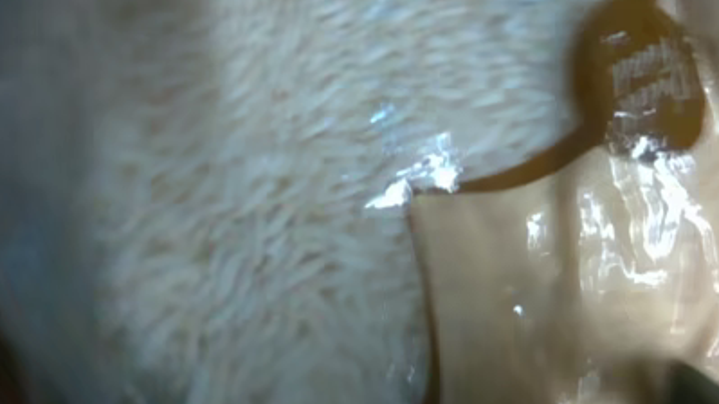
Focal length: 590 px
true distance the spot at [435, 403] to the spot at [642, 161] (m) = 0.056
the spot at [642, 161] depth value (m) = 0.093
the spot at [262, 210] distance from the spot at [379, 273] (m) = 0.022
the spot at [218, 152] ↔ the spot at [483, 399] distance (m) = 0.062
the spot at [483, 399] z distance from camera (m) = 0.101
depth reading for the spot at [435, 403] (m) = 0.105
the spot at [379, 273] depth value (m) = 0.102
